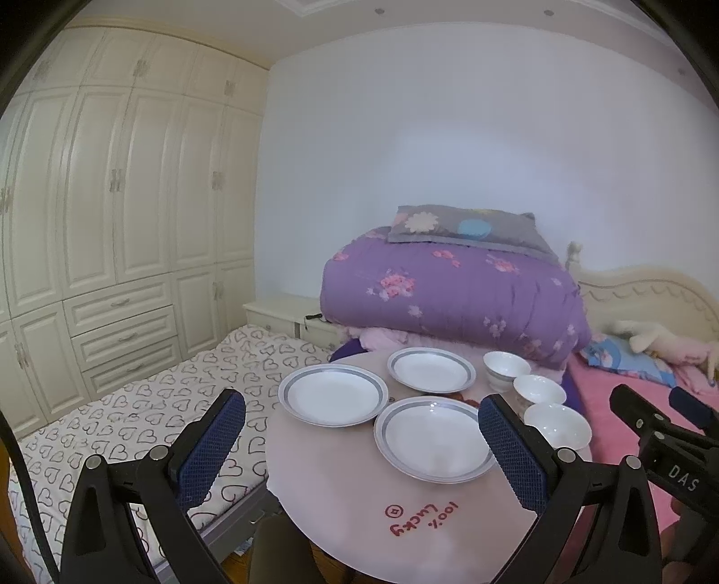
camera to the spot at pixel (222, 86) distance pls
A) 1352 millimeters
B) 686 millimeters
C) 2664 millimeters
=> A
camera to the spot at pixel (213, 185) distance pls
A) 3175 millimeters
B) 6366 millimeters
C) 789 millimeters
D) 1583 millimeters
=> D
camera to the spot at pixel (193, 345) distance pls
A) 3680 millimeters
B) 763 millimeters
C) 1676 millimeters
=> C
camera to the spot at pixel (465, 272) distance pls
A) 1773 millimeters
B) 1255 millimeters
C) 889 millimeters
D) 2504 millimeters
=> C
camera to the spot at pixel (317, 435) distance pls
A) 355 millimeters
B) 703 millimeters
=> A
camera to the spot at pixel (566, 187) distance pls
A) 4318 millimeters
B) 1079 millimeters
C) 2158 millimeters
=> B
